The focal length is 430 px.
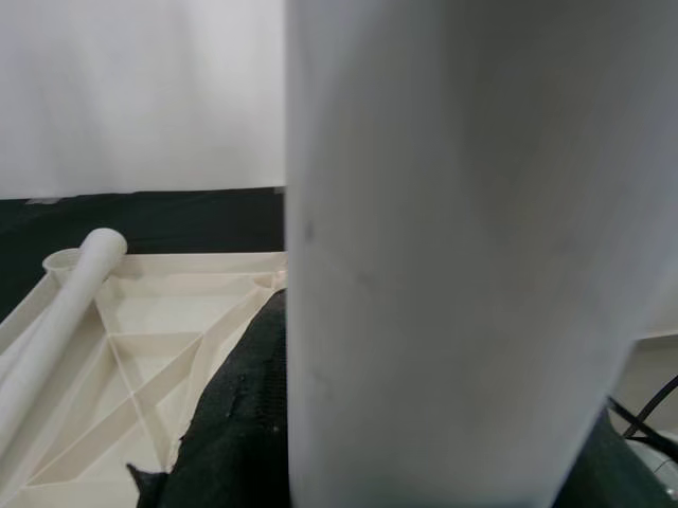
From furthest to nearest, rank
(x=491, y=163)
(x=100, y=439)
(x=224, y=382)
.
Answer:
(x=100, y=439), (x=224, y=382), (x=491, y=163)

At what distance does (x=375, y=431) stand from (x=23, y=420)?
427 millimetres

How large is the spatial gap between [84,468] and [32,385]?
9.9 cm

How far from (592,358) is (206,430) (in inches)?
2.21

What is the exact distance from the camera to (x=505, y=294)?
0.05 m

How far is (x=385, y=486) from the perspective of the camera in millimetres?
64

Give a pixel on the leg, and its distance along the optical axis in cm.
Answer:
[455,255], 5.2 cm

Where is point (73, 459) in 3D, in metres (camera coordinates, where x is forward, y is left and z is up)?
(0.338, 0.214, -0.164)

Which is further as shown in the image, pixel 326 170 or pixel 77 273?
pixel 77 273

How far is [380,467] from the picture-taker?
0.06 m

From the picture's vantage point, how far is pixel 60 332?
1.406ft

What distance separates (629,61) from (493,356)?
3.6 centimetres

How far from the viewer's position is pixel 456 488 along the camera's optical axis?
0.06 m

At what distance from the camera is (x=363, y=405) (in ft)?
0.20

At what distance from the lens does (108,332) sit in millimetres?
454

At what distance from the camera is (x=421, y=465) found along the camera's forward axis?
0.203 ft

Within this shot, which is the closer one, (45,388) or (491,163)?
(491,163)

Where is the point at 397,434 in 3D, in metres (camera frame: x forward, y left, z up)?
(0.061, -0.007, -0.026)
